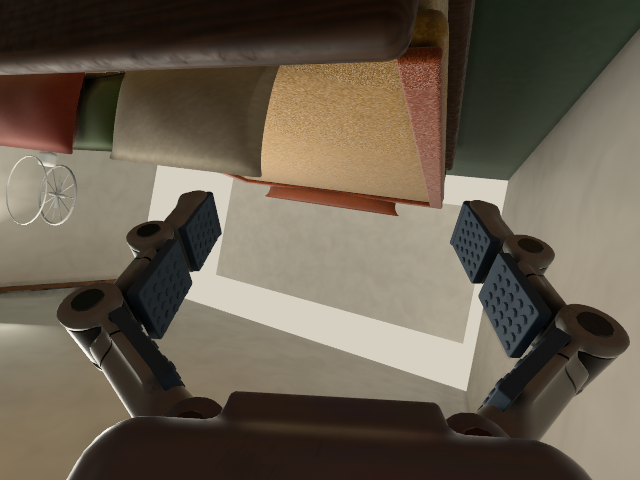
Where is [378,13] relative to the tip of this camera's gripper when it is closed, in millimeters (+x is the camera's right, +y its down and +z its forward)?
(62, -257, 226)

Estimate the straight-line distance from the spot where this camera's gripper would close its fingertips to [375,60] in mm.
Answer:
364

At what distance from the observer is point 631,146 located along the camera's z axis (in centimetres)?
117.7

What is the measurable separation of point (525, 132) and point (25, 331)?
5197 millimetres

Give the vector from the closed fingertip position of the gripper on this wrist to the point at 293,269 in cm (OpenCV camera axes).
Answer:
(-65.4, 73.1, 742.0)

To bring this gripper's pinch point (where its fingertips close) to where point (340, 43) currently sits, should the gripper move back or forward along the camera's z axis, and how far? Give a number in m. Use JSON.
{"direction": "forward", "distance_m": 0.257}

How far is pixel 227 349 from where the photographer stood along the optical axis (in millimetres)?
3818

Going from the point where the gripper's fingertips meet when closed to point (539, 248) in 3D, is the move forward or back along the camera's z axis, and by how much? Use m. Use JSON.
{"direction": "back", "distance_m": 0.037}

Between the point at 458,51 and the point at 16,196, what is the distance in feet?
18.143

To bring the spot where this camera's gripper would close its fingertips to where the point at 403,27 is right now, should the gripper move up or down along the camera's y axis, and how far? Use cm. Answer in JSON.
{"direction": "up", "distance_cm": 24.3}

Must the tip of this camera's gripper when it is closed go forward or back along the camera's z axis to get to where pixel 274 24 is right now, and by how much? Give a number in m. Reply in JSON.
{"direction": "forward", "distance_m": 0.280}

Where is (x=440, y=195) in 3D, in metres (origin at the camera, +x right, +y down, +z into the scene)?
(0.904, -0.334, 2.324)

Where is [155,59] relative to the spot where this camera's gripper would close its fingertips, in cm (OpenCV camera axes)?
(-28.9, -29.9, 39.1)

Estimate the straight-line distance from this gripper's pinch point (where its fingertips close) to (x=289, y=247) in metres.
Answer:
7.531

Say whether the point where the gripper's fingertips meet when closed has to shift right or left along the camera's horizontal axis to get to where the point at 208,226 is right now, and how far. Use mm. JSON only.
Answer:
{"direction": "left", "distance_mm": 54}

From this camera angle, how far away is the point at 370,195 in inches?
124.07

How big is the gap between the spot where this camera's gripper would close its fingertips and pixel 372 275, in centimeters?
684.8

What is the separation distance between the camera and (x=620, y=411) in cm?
94.7

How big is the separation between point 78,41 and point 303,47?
0.468 meters

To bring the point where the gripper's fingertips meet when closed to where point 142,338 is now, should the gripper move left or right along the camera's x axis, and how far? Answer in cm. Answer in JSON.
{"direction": "left", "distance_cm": 5.0}
